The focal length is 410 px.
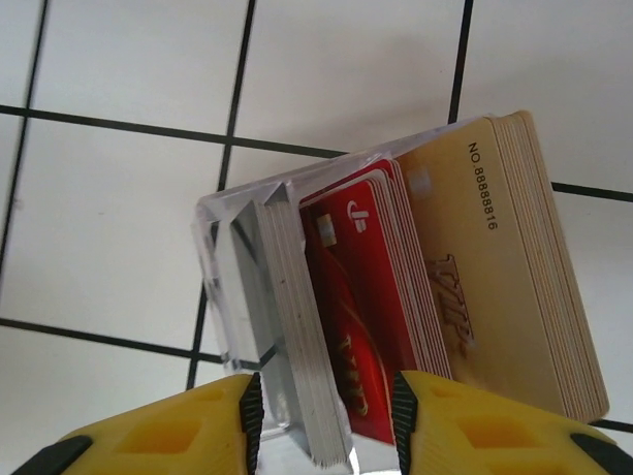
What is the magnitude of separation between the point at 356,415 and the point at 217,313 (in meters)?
0.078

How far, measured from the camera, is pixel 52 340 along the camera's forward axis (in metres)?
0.189

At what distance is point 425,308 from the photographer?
12.1 centimetres

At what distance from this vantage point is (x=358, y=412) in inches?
5.65

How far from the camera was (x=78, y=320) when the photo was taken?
7.42 inches

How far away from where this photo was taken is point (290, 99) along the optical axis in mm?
188

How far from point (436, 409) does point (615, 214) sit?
161 mm

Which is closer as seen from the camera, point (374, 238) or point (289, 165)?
point (374, 238)

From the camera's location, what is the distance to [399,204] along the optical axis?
0.401 ft

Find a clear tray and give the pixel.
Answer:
(217,303)

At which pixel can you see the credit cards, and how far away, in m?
[354,303], 0.136 m

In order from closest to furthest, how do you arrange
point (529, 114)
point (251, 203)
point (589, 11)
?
point (529, 114) < point (251, 203) < point (589, 11)

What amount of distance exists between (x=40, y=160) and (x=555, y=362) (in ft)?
0.734

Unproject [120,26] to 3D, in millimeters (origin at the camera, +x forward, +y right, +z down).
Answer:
(194, -93, -100)

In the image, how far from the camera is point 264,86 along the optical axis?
0.189 meters

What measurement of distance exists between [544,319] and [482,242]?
0.085ft

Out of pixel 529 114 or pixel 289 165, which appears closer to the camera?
pixel 529 114

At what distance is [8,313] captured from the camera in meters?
0.190

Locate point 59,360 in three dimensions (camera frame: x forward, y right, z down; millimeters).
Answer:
(188, -120, 58)
